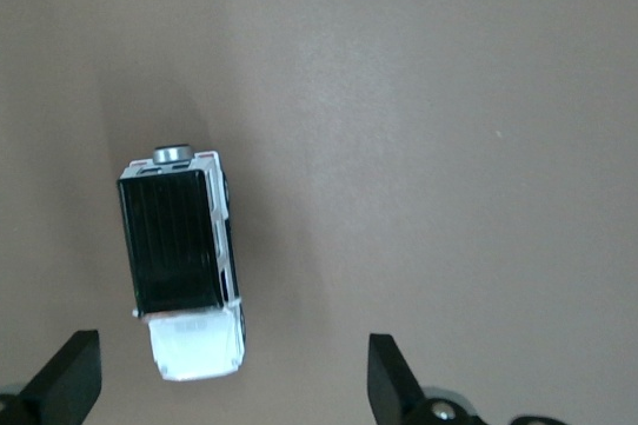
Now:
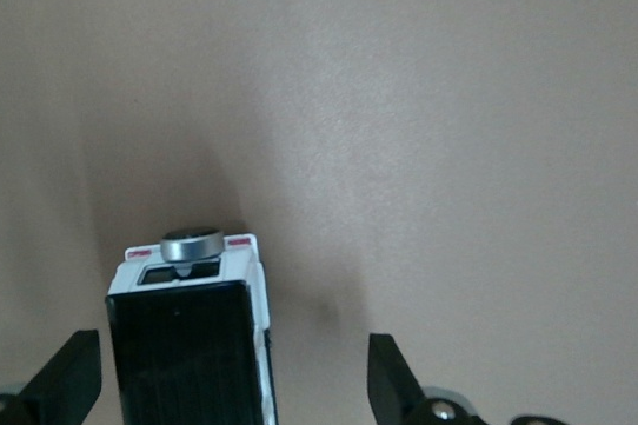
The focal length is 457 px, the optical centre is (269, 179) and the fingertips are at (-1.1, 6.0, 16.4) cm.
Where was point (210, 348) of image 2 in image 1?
[181, 211]
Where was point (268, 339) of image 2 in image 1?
[229, 227]
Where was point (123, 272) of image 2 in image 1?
[128, 170]
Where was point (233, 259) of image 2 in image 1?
[198, 162]
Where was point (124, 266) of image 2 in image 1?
[128, 168]
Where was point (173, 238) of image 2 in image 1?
[160, 148]
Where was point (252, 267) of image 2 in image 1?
[212, 167]
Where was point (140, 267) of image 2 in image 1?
[139, 168]
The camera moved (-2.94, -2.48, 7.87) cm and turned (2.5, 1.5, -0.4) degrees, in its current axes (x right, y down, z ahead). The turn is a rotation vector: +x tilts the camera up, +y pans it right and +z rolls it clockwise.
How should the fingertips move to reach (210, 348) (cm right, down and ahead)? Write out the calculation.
In image 1: (181, 211)
Lens distortion: small
Corrected for the turn = (181, 211) rotated by (-2.5, -1.5, 0.4) degrees = (168, 231)
Disparity in y = 231 - 348 = -117 px
Pixels from centre = 231 - 179 = 52 px
Depth = (focal length · move down - pixels from centre · move ahead) / disparity = (457 · (-2.48) - 52 · 7.87) / (-117) = (-1133.36 - 409.24) / (-117) = -1542.6 / (-117) = 13.2 cm
Right of the camera = (x - centre x) · depth / focal length = (210 - 269) · 13.2 / 457 = -1.7 cm
Down from the camera = (y - centre y) · depth / focal length = (348 - 179) · 13.2 / 457 = 4.9 cm
From the fingertips = (right, down, depth) - fingertips = (-1.7, 4.9, 13.2) - (-1.1, 6.0, 16.4) = (-0.6, -1.1, -3.2) cm
Would the fingertips close on that exact spot? maybe
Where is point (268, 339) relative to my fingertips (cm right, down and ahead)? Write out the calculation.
In image 1: (229, 227)
Lens distortion: small
Corrected for the turn = (229, 227) rotated by (-2.5, -1.5, 0.4) degrees = (216, 247)
Disparity in y = 247 - 339 = -92 px
Pixels from centre = 247 - 179 = 68 px
Depth = (focal length · move down - pixels from centre · move ahead) / disparity = (457 · (-2.48) - 68 · 7.87) / (-92) = (-1133.36 - 535.16) / (-92) = -1668.52 / (-92) = 18.1 cm
Right of the camera = (x - centre x) · depth / focal length = (268 - 269) · 18.1 / 457 = 0.0 cm
Down from the camera = (y - centre y) · depth / focal length = (339 - 179) · 18.1 / 457 = 6.3 cm
From the fingertips = (right, down, depth) - fingertips = (0.0, 6.3, 18.1) - (-1.1, 6.0, 16.4) = (1.1, 0.3, 1.7) cm
Would the fingertips close on that exact spot? no
